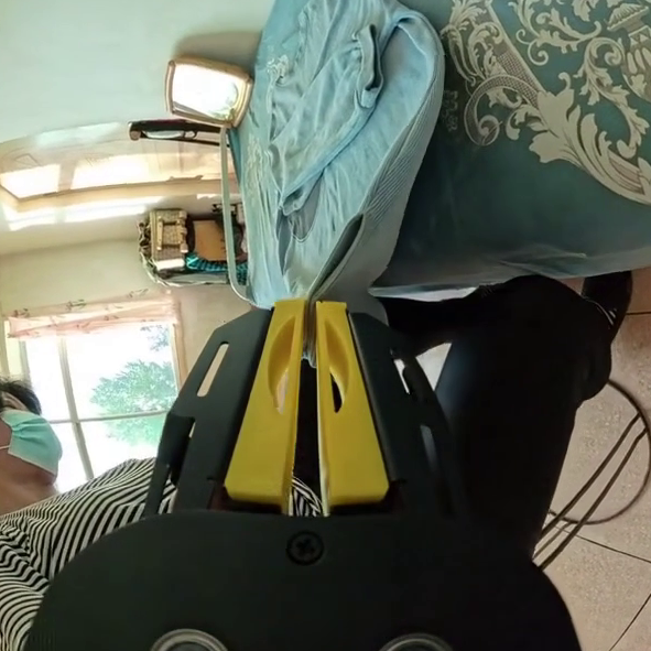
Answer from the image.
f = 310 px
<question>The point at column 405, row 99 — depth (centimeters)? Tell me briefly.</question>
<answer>The point at column 405, row 99 lies at roughly 41.8 centimeters from the camera.</answer>
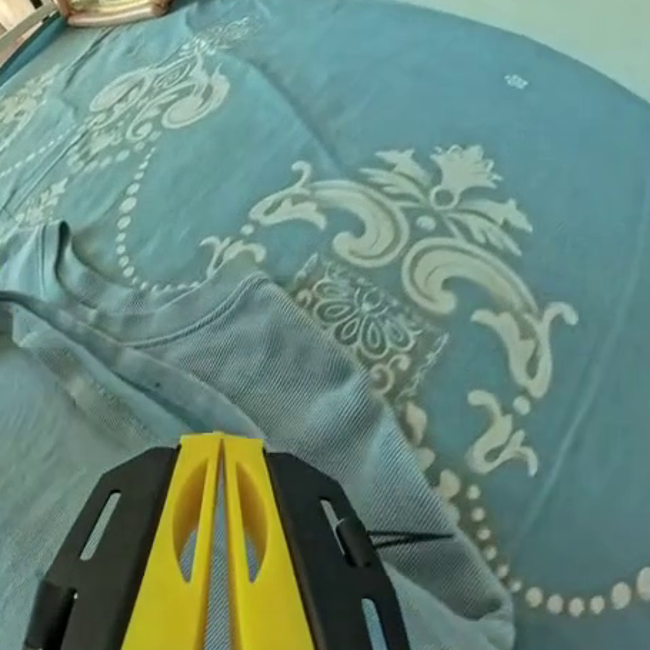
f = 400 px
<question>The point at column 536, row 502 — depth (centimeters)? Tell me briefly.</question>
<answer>The point at column 536, row 502 lies at roughly 26.0 centimeters from the camera.</answer>
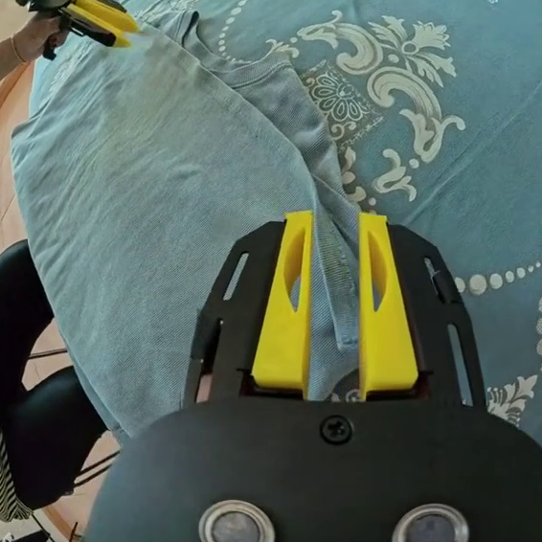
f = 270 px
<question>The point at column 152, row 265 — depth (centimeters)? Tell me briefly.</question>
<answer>The point at column 152, row 265 lies at roughly 35.7 centimeters from the camera.</answer>
